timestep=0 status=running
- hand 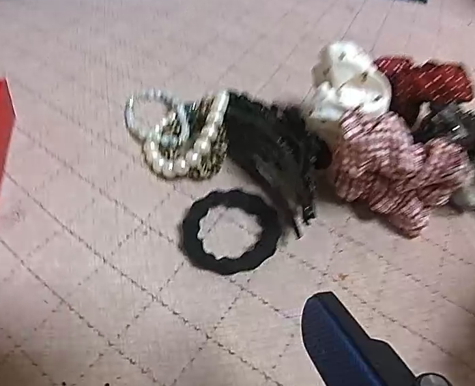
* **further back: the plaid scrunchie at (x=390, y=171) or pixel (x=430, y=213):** Pixel (x=430, y=213).
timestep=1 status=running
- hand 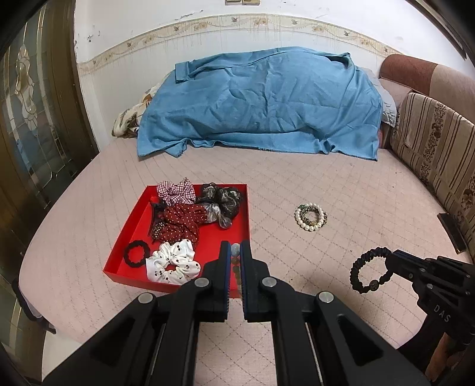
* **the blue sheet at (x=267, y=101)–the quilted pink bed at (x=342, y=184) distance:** 36.0 cm.
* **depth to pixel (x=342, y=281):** 24.2 cm.
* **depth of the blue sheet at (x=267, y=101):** 54.9 cm.
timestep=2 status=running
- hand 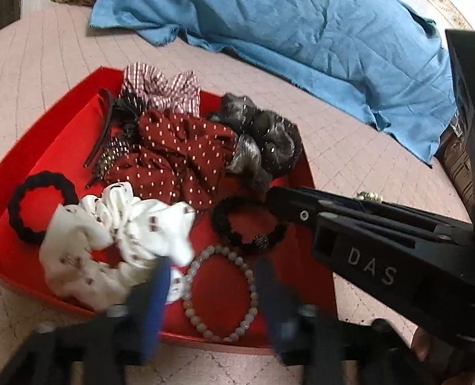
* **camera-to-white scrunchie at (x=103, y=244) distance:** 10.9 cm.
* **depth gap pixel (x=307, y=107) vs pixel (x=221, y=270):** 25.3 cm.
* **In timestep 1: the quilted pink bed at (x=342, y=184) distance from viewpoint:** 44.0 cm.
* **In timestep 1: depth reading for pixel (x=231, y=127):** 60.4 cm.
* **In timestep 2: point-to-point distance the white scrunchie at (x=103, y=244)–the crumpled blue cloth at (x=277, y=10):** 53.4 cm.
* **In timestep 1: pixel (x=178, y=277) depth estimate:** 23.6 cm.
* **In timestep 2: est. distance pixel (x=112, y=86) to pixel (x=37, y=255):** 20.4 cm.
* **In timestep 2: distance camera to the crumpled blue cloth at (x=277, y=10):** 41.4 cm.
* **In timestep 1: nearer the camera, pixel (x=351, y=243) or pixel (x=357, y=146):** Pixel (x=351, y=243).
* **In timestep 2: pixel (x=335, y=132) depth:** 39.4 cm.
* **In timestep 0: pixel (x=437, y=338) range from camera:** 21.0 cm.
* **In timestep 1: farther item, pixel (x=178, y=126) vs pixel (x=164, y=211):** Pixel (x=178, y=126).
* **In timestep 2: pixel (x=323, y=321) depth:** 7.0 cm.
